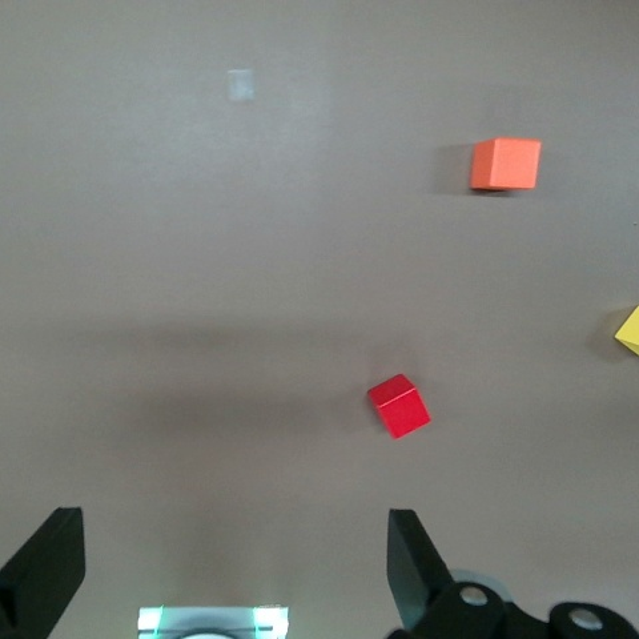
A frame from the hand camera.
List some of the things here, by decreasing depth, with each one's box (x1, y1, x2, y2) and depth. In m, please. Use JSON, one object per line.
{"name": "red cube", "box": [367, 374, 430, 439], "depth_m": 0.581}
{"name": "orange cube", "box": [470, 137, 542, 190], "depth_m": 0.528}

